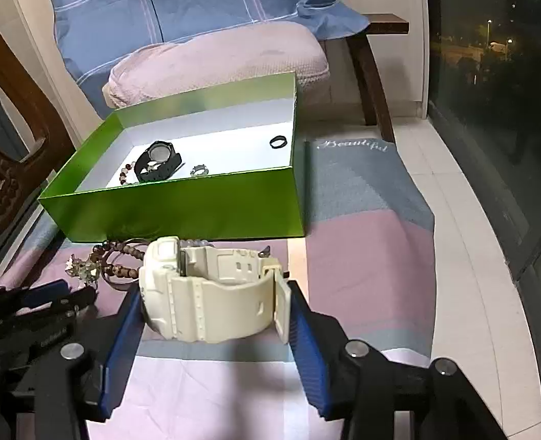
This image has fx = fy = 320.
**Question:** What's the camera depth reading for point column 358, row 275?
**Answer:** around 0.232 m

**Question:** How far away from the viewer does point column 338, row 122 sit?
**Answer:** around 1.188 m

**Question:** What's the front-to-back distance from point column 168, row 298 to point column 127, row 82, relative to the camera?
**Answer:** around 0.351 m

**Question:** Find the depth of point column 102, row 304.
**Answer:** around 0.252 m

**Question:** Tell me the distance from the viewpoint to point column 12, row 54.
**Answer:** around 0.267 m

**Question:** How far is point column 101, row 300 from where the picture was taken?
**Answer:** around 0.256 m

